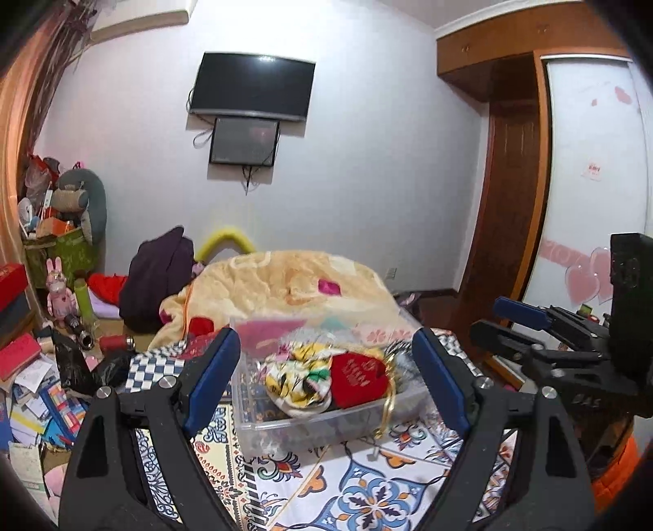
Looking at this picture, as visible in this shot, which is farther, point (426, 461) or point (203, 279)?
point (203, 279)

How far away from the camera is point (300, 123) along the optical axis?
1420 mm

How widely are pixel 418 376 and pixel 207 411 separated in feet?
0.807

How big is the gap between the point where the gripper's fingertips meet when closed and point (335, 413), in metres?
0.109

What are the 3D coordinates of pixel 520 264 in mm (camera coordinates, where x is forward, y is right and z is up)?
(1587, 1557, -3)

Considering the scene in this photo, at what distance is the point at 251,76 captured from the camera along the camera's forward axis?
1.152 metres

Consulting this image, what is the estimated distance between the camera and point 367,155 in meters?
1.639

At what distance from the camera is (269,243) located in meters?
1.633

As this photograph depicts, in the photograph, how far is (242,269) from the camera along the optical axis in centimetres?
83.1

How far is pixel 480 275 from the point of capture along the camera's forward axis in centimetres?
203.7

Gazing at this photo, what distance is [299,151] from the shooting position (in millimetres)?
1486

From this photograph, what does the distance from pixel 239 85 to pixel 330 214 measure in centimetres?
106.0

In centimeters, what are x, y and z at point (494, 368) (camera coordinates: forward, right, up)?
(122.0, 105.2, -65.7)

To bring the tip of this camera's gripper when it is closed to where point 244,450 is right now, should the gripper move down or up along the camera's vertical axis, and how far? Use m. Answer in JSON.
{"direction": "down", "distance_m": 0.137}

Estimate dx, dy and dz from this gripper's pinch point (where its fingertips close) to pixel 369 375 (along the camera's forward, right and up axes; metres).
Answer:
(0.088, 0.040, -0.071)

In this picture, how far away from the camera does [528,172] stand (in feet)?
4.796

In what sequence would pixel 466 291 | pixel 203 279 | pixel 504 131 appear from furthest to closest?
pixel 466 291, pixel 504 131, pixel 203 279

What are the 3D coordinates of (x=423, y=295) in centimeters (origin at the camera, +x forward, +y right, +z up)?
(224.8, 90.8, -29.4)

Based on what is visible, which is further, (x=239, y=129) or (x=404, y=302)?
(x=404, y=302)

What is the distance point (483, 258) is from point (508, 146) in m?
1.090

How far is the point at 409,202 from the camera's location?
1881 millimetres

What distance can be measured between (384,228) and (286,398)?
1804 millimetres

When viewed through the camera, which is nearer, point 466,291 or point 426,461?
point 426,461

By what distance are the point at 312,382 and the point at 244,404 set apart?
112 mm

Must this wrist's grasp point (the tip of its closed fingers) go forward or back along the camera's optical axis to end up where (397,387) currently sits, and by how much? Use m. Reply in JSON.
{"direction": "forward", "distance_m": 0.119}

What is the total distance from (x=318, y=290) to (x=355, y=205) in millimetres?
1063

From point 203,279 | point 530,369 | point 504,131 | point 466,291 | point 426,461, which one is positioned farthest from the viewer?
point 466,291
